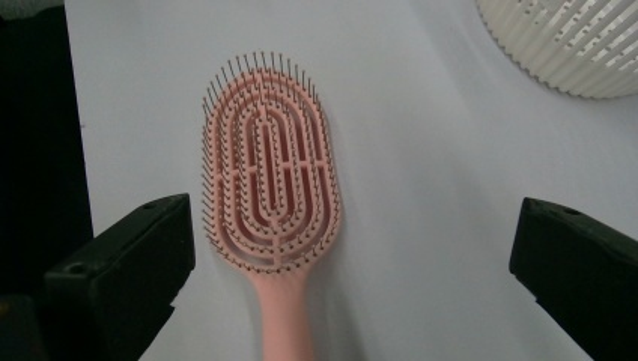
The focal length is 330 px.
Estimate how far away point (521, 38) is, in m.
0.20
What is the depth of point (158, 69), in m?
0.22
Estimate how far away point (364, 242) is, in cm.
18.2
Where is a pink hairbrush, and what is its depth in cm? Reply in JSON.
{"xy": [271, 191], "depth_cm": 17.8}
